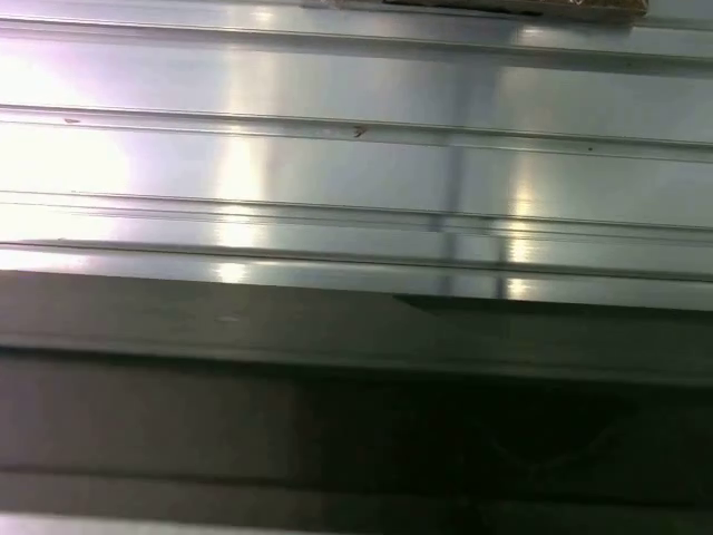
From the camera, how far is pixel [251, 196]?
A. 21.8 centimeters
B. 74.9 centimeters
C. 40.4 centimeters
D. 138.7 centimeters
A
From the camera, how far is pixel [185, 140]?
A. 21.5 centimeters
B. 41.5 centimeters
A
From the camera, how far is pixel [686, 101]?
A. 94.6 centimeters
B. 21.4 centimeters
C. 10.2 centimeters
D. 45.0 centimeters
B
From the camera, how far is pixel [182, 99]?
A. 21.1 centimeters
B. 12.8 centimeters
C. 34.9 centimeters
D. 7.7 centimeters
A
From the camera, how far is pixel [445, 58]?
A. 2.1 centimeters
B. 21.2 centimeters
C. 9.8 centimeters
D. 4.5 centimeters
B
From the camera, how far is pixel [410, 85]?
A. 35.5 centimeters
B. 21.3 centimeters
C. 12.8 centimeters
B
